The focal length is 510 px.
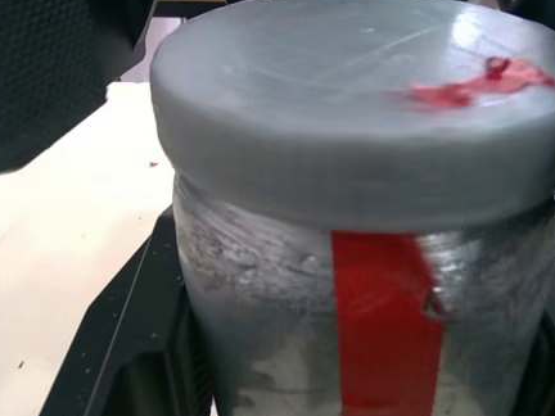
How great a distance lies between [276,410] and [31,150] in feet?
0.145

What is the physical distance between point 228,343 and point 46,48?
4.5cm

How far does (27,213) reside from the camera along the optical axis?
0.423m

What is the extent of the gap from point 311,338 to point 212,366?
18 millimetres

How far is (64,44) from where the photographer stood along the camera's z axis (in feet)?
0.224

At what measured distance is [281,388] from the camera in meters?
0.062

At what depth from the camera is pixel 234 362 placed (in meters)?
0.064

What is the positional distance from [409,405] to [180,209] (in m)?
0.035

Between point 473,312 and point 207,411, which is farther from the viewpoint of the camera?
point 207,411

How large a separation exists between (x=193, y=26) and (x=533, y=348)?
61 millimetres

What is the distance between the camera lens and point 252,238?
0.181 ft

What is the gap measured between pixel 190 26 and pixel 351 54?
2.4cm

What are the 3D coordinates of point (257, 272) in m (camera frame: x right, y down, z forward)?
(-0.002, 0.007, 0.056)

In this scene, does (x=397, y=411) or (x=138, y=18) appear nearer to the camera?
(x=397, y=411)

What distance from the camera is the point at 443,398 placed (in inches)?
2.34

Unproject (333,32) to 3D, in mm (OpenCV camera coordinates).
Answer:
(7, -22, 62)

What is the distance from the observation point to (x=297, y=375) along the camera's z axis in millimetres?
60

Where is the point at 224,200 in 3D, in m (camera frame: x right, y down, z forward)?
(-0.006, -0.001, 0.055)

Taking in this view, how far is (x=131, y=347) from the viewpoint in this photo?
60 mm

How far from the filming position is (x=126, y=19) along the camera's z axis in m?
0.089

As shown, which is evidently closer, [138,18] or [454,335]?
[454,335]
